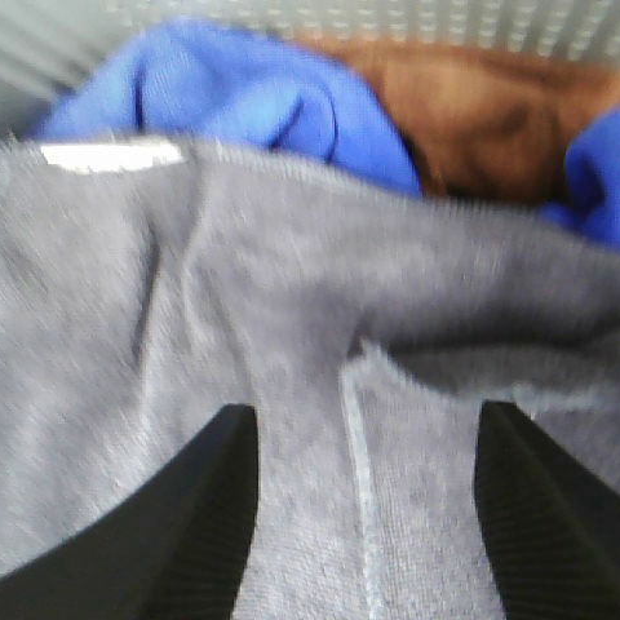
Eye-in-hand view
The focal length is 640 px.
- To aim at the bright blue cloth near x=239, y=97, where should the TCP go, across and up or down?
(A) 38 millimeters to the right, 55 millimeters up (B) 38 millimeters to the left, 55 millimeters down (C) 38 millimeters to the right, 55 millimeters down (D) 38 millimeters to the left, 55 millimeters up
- (D) 38 millimeters to the left, 55 millimeters up
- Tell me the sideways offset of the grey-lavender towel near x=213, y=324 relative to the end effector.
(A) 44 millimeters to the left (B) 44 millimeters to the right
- (A) 44 millimeters to the left
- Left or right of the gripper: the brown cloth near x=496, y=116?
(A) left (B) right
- (B) right
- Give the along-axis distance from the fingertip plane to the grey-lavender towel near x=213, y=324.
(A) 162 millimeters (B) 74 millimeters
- (B) 74 millimeters
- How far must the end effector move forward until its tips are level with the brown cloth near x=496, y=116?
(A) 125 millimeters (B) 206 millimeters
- (A) 125 millimeters
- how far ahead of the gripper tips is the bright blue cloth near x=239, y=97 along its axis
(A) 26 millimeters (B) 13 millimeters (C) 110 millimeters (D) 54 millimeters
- (C) 110 millimeters
